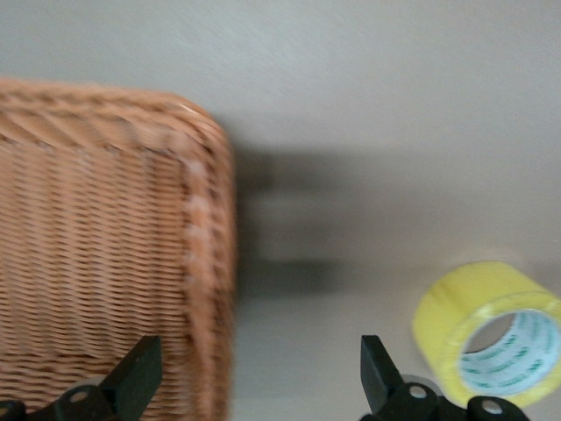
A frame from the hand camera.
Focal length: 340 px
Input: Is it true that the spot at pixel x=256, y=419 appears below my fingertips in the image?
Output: yes
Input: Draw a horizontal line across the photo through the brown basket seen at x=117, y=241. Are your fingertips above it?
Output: no
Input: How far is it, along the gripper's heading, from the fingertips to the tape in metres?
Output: 0.119 m
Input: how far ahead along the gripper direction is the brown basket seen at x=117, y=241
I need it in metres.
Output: 0.085 m
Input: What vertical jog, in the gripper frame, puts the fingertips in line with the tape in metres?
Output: down: 0.081 m
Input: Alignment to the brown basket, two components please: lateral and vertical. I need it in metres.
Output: left: 0.110 m, then up: 0.035 m
